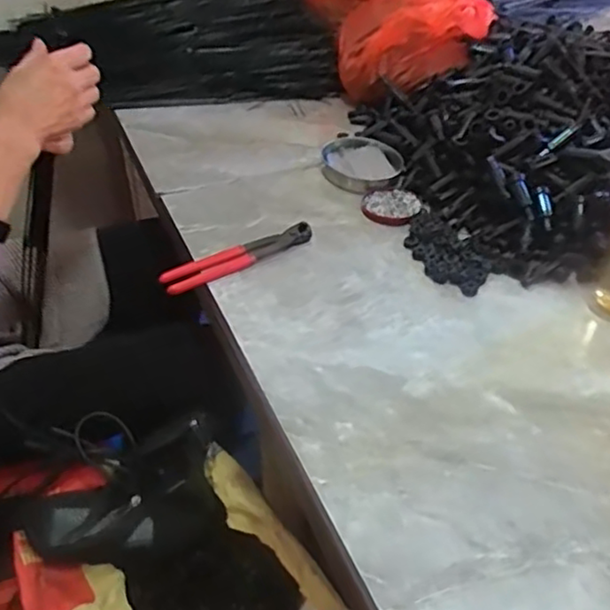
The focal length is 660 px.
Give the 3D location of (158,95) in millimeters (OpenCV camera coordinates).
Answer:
(-269, -385, 1203)

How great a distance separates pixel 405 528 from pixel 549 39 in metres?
0.85

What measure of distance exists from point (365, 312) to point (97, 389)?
15.36 inches

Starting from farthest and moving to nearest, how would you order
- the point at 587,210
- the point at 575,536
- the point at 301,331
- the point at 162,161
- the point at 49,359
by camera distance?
the point at 162,161, the point at 49,359, the point at 587,210, the point at 301,331, the point at 575,536

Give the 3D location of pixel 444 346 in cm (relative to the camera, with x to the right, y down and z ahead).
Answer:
(14.9, 4.4, 69.9)

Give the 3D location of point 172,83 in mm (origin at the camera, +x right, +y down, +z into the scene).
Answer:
(-244, -407, 1206)

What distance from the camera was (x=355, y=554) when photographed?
0.51 metres

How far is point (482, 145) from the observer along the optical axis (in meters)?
0.92

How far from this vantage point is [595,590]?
0.49 meters

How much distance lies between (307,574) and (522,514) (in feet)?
0.89

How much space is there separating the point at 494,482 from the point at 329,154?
1.986ft

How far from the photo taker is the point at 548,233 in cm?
81.3

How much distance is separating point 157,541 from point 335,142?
635mm

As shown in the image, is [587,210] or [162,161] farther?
[162,161]

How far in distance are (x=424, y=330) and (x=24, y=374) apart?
0.52 meters

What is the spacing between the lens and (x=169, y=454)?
0.79 m

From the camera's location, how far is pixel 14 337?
3.129 feet

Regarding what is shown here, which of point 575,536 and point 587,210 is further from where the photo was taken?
point 587,210

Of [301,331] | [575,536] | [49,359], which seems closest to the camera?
[575,536]

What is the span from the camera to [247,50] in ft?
4.14

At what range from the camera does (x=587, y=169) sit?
0.84 metres

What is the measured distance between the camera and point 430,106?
3.329 ft

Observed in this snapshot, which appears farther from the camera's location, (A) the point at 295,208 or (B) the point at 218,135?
(B) the point at 218,135
